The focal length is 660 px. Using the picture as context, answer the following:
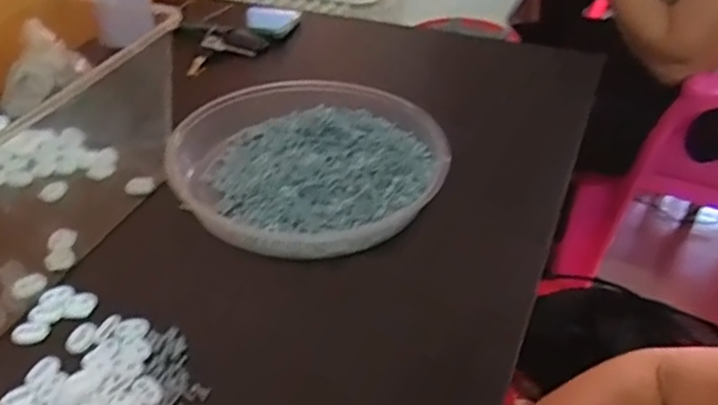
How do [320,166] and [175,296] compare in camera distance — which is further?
[320,166]

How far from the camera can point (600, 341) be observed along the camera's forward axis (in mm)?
809

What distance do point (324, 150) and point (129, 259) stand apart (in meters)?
0.208

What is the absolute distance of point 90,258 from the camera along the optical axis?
0.488 metres

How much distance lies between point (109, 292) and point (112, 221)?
0.084 metres

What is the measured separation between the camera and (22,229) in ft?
1.684

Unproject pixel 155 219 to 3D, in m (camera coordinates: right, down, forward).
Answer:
(-0.169, 0.014, 0.536)

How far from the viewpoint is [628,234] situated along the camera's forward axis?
67.35 inches

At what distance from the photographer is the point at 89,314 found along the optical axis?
0.451 meters

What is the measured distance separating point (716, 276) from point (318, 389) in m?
1.574

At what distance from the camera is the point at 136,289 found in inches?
18.44

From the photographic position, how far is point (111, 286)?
0.468 meters

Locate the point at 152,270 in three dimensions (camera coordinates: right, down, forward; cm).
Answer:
(-15.7, 5.1, 48.7)

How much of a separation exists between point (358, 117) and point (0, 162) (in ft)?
1.116

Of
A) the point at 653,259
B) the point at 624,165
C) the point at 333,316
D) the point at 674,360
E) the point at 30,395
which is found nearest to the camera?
the point at 674,360

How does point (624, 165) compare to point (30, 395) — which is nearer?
point (30, 395)

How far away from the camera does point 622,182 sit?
1195 millimetres

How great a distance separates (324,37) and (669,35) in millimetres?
561

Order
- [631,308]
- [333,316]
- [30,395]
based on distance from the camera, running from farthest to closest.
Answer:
[631,308] → [333,316] → [30,395]

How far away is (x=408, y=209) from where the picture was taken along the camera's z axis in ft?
1.712

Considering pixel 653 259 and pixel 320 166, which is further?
pixel 653 259

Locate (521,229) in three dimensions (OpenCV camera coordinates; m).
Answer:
(0.143, 0.025, 0.607)

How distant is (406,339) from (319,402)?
11.4 cm
